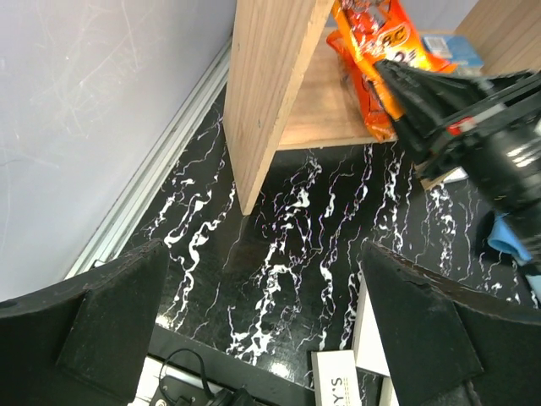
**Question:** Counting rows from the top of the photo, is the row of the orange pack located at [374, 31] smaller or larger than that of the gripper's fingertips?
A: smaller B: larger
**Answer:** A

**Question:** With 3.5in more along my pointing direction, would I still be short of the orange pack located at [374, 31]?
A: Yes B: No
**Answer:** A

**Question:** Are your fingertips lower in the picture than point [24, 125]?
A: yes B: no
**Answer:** A

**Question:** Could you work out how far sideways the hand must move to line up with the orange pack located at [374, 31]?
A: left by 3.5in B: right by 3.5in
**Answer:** B

